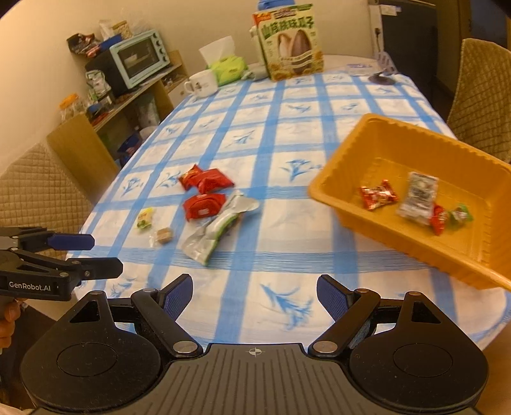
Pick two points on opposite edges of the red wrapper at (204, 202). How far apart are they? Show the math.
True size ~ 3.3 cm
Opposite edges: (203, 194), (207, 216)
Size in the image = sqrt((207 - 203)**2 + (216 - 194)**2) = 22 px
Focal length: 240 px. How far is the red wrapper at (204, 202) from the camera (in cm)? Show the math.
Distance from the camera = focal length * true size / size in the image = 240 * 3.3 / 22 = 36.0 cm
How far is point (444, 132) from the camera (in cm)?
35.5
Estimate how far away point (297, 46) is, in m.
0.591
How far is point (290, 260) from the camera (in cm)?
27.4
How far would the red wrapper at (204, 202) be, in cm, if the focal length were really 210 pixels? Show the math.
Distance from the camera = focal length * true size / size in the image = 210 * 3.3 / 22 = 31.5 cm
